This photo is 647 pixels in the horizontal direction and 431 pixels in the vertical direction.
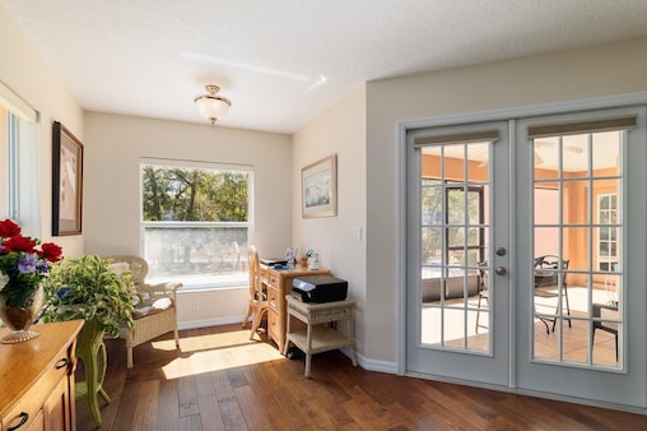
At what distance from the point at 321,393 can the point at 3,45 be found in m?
2.91

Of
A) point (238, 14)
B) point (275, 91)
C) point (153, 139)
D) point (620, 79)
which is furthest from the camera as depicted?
point (153, 139)

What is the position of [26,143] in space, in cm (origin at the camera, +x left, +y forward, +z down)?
(209, 218, -50)

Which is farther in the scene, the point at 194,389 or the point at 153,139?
the point at 153,139

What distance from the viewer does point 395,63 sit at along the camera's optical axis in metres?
2.47

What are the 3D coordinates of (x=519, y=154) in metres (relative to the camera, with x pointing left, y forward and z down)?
(-1.44, 2.46, -0.44)

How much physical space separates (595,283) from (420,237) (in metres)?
1.19

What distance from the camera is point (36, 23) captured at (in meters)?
1.87

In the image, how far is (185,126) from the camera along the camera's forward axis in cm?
370

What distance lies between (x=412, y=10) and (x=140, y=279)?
334 centimetres

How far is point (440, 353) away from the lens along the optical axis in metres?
2.61

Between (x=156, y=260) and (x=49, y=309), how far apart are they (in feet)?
6.02

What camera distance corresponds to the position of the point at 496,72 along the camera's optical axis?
249cm

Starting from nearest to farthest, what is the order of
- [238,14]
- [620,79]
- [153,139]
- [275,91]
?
1. [238,14]
2. [620,79]
3. [275,91]
4. [153,139]

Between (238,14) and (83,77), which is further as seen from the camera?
(83,77)

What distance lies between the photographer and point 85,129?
3275 millimetres

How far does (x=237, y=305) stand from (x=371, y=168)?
93.6 inches

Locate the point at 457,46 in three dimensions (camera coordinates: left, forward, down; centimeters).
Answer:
(-91, 228, -115)

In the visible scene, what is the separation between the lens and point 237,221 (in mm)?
4012

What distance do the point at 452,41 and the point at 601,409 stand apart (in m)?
2.66

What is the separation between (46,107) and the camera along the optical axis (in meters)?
2.29

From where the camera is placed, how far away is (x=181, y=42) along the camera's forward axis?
2116 millimetres

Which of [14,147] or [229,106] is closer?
[14,147]
